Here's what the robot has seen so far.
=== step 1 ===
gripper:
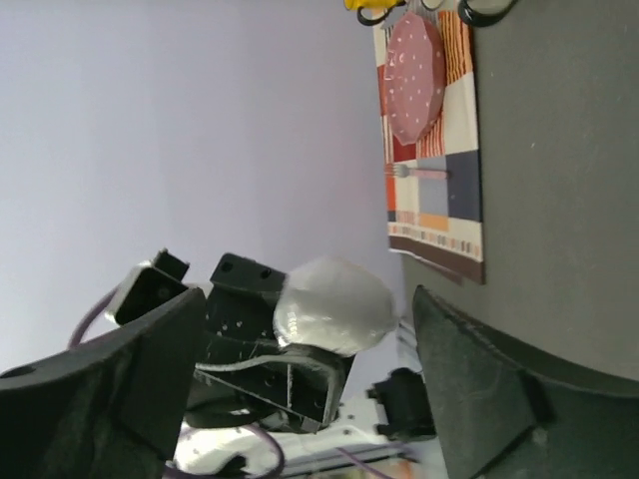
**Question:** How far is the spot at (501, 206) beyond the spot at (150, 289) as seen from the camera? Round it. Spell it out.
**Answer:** Twenty centimetres

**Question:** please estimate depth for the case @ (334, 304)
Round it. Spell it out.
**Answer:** Thirteen centimetres

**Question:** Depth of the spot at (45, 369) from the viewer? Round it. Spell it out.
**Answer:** Seven centimetres

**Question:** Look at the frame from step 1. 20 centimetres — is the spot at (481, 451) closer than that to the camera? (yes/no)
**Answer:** Yes

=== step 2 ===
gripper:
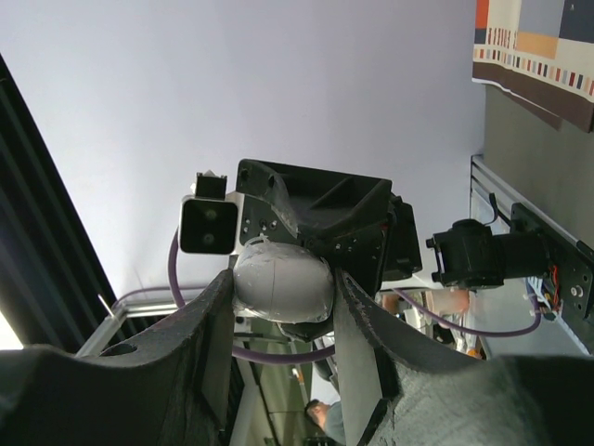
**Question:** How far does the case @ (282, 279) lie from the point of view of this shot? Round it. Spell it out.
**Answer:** Fourteen centimetres

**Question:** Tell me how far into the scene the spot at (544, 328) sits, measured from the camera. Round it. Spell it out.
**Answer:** Fifty-three centimetres

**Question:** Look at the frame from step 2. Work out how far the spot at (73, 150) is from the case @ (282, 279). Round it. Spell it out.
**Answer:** Eighty-six centimetres

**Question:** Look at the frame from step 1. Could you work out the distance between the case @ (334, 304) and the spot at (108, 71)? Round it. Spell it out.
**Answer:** Eighty-two centimetres

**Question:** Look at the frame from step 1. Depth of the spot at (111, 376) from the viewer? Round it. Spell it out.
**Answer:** Eight centimetres

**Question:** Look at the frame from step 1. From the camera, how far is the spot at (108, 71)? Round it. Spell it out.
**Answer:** Seventy-four centimetres

